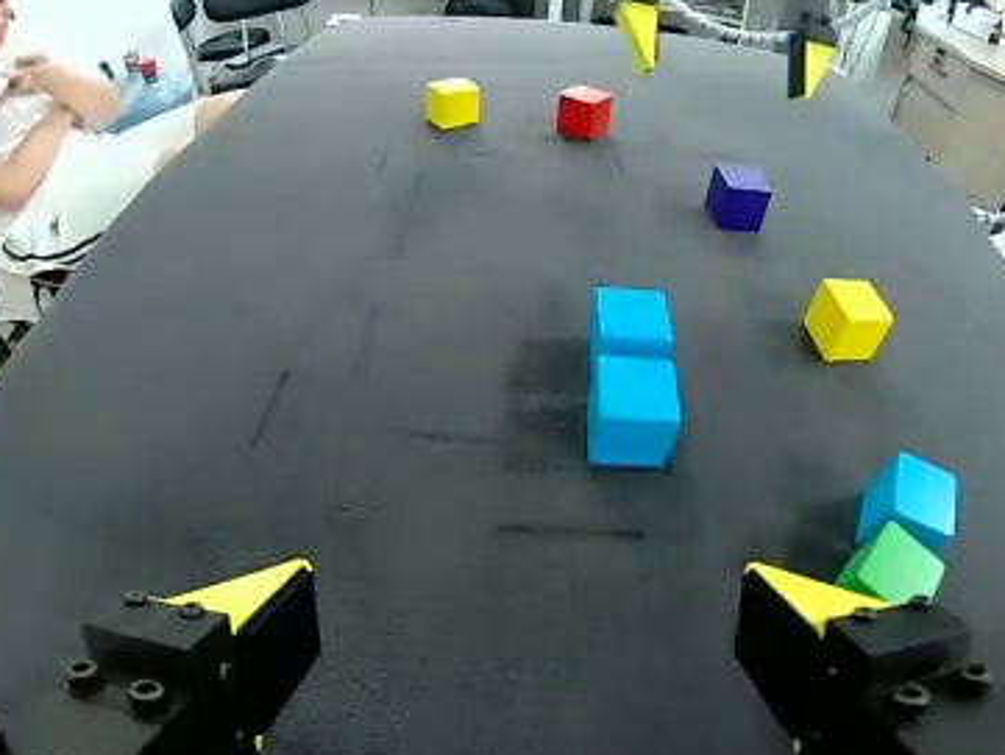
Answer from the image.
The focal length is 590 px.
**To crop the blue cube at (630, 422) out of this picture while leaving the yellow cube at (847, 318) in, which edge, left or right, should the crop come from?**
left

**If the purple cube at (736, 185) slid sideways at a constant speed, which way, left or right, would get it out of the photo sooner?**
right

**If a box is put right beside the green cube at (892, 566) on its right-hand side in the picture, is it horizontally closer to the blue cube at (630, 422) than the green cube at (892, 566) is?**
no

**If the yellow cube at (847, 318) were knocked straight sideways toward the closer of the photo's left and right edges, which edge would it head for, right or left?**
right

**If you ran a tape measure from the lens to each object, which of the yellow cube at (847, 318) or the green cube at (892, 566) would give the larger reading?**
the yellow cube

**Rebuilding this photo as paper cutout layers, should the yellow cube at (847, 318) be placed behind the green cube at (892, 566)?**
yes

